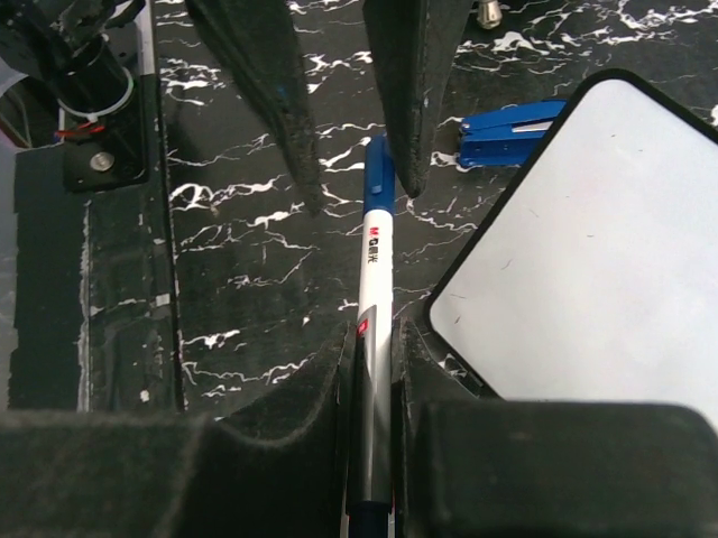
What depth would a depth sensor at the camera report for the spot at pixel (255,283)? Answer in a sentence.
Its depth is about 40.1 cm.

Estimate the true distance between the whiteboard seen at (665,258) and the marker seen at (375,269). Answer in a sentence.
The distance is about 17.6 cm.

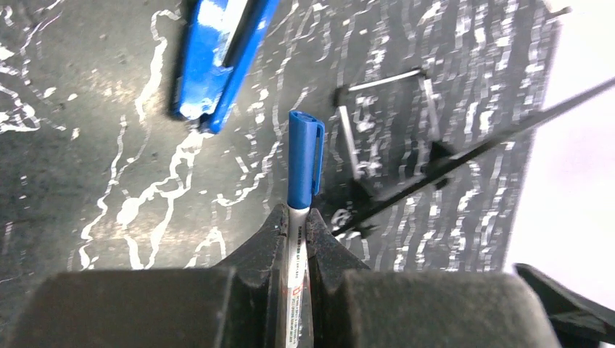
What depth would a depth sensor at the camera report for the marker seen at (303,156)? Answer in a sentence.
Its depth is about 12.7 cm.

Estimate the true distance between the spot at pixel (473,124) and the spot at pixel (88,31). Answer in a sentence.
The distance is about 52.7 cm.

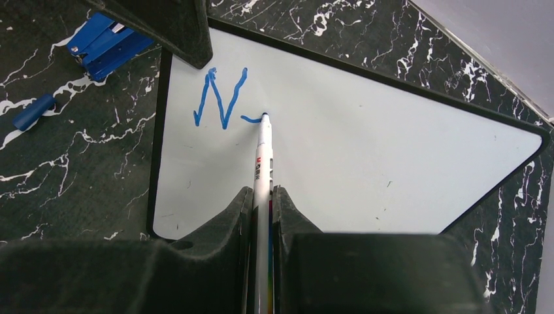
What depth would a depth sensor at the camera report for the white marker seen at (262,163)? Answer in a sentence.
Its depth is about 15.3 cm.

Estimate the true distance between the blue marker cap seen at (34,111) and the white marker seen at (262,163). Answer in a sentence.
The distance is about 25.6 cm.

